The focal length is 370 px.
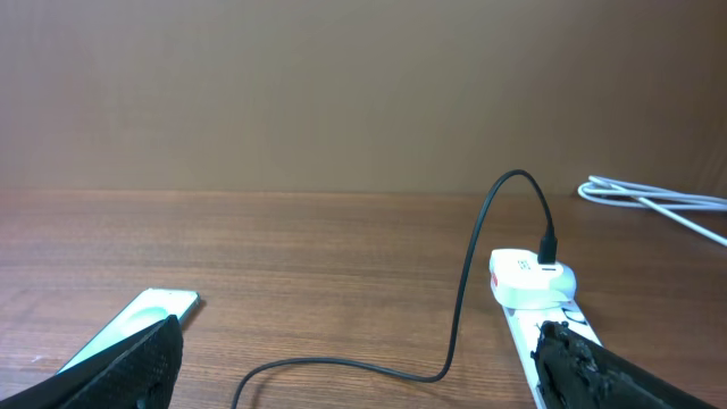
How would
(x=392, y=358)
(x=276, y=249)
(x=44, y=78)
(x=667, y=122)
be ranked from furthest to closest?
(x=44, y=78), (x=667, y=122), (x=276, y=249), (x=392, y=358)

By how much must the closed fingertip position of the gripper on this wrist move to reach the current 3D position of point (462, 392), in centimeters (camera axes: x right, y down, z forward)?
(8.1, 11.4, 19.3)

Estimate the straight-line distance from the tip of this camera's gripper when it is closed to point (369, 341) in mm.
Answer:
260

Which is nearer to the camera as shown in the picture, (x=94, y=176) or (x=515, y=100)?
(x=515, y=100)

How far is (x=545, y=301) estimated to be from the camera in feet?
1.066

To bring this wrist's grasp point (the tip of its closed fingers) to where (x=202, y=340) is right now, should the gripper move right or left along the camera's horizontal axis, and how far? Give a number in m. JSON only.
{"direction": "left", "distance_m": 0.147}

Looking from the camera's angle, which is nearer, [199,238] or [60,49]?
[199,238]

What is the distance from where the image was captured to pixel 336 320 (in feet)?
1.186

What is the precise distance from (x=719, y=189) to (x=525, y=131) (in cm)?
34.1

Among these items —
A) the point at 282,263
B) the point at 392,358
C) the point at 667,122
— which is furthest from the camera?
the point at 667,122

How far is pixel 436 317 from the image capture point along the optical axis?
1.192ft

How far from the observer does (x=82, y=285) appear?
16.56 inches

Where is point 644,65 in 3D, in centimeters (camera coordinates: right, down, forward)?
(41.4, -20.0, 53.0)

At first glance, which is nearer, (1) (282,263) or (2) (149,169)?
(1) (282,263)

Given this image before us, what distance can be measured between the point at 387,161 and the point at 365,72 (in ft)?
0.490

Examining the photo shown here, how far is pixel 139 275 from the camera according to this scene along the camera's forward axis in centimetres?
43.7

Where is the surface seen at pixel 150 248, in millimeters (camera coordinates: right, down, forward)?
(-282, 61, 493)

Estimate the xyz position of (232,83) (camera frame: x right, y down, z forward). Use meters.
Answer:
(-0.204, -0.191, 0.586)

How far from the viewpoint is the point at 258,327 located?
1.167 feet

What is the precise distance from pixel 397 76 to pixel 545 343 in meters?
0.524

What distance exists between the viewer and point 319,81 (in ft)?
1.886

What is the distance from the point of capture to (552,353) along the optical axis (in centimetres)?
8.7

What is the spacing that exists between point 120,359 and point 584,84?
0.646 m

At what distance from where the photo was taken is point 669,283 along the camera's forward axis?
40.1cm

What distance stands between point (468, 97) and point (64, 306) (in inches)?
23.01

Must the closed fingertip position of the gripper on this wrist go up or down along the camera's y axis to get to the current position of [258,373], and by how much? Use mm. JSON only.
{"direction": "down", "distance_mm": 108}

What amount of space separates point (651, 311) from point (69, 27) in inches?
33.76
